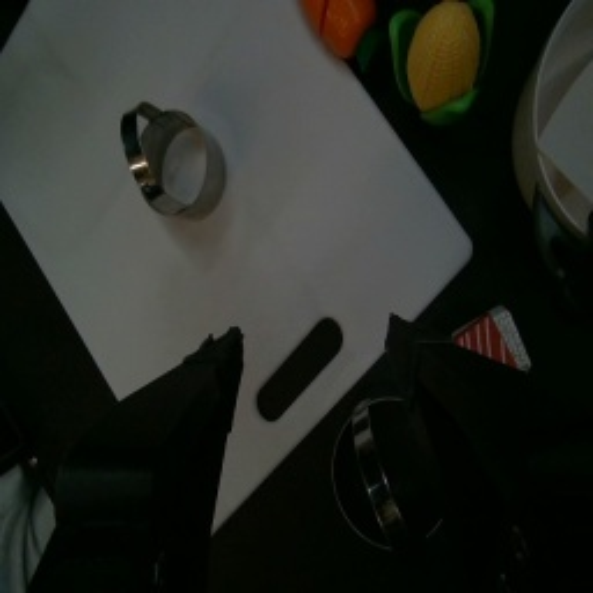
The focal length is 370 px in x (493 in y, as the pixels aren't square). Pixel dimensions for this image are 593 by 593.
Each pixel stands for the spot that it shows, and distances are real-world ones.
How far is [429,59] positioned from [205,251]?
0.628 ft

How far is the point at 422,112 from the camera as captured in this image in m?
0.22

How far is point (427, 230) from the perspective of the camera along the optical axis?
0.850 ft

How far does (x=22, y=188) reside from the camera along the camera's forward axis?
1.105ft

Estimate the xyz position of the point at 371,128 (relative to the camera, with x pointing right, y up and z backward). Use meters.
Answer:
(0.054, 0.091, -0.266)

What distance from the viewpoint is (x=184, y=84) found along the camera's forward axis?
298 mm

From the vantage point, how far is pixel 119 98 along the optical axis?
0.31 m

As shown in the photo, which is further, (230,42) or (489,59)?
(230,42)

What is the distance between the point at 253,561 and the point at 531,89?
0.32 metres

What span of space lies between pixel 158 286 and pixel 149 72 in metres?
0.14

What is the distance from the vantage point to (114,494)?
0.07 meters

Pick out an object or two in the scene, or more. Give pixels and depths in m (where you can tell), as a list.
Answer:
- board [279,186]: 0.282 m
- ring cutter [172,160]

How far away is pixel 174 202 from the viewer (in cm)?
25.0

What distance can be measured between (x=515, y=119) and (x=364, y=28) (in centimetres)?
10.8

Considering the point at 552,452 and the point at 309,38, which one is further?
the point at 309,38

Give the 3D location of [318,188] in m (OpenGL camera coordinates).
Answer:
(0.015, 0.060, -0.276)

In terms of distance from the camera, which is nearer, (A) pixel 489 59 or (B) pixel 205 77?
(A) pixel 489 59

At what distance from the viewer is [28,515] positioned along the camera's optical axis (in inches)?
14.07
